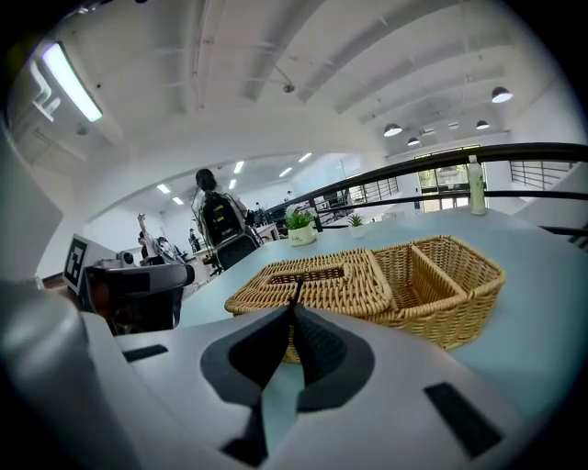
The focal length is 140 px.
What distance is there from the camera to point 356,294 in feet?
0.40

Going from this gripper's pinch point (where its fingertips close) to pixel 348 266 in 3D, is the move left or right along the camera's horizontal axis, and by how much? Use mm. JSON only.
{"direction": "right", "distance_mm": 80}

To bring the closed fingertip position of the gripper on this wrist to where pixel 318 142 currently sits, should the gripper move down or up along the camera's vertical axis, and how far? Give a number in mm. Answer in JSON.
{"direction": "up", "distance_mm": 2635}

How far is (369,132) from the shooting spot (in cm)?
421.9

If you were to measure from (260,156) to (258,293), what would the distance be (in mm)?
3117

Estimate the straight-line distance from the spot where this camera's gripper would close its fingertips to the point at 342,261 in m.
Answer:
0.12

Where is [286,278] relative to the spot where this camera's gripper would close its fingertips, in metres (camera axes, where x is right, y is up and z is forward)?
(-0.002, -0.010, 0.102)

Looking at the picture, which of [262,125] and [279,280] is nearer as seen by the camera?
[279,280]

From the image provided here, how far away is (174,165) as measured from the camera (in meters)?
1.86

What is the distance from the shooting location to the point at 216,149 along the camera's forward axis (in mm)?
2177

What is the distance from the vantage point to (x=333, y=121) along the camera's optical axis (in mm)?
3447

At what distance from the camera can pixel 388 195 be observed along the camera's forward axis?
207.48 inches

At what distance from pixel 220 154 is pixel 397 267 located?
3019 mm

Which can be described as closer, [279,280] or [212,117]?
[279,280]

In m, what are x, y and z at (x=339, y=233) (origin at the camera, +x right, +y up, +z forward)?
(0.207, 0.018, 0.592)

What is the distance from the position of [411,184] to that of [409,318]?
7741 millimetres

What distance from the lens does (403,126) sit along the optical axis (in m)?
3.38

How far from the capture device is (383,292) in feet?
0.36

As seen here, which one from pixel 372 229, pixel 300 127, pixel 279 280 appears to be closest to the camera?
pixel 279 280

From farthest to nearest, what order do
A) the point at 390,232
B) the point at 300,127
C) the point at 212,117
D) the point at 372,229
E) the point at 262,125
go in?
the point at 300,127 → the point at 262,125 → the point at 212,117 → the point at 372,229 → the point at 390,232

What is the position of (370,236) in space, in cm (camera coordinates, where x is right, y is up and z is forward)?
(27.6, 0.5, 45.2)

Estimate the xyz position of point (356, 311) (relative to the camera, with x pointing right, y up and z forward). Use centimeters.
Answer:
(5.5, -6.3, 10.5)

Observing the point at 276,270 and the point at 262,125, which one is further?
the point at 262,125

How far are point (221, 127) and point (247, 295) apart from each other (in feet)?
10.77

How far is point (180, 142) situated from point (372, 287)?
3.25 meters

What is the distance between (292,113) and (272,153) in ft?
4.63

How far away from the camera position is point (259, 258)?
0.63 meters
